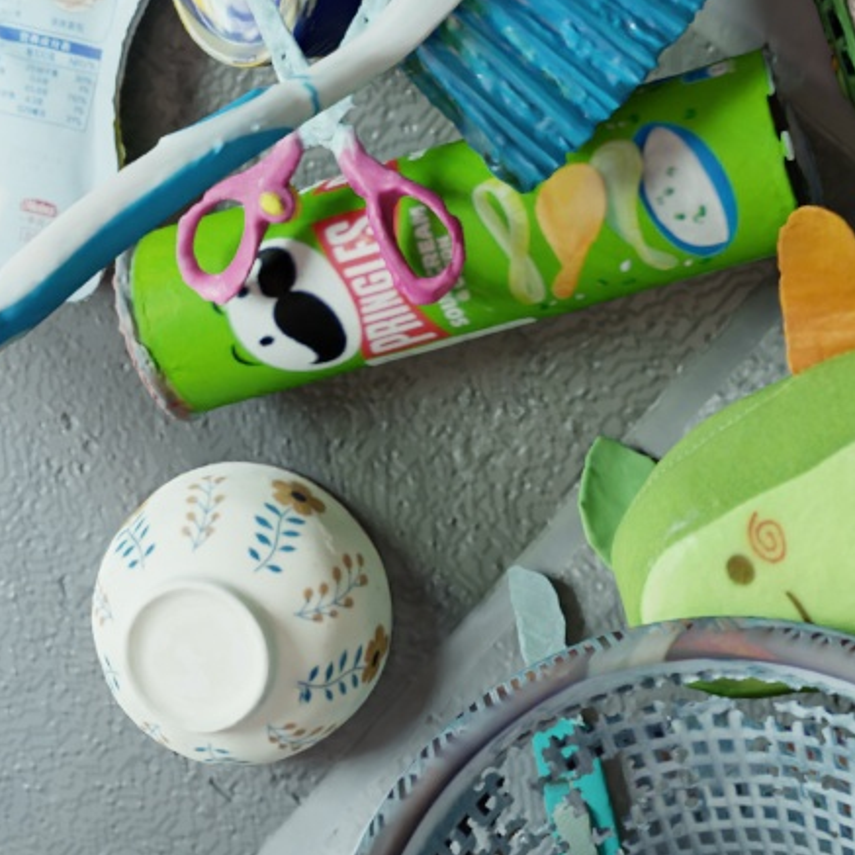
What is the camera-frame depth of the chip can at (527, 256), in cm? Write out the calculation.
Edge pixels: (128, 346), (802, 144)
Actual size across the line of sight ≈ 24.1 cm
Size in pixels = √((802 - 128)² + (346 - 144)²) = 704 px
Focal length ≈ 1800 px
Distance from the camera = focal length · actual size / size in pixels = 1800 · 24.1 / 704 = 61.6 cm
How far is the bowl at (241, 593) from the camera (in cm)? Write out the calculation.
Edge pixels: (241, 461), (241, 762)
Actual size across the line of sight ≈ 11.0 cm
Size in pixels = 762 - 461 = 301 px
Distance from the camera = focal length · actual size / size in pixels = 1800 · 11.0 / 301 = 65.8 cm
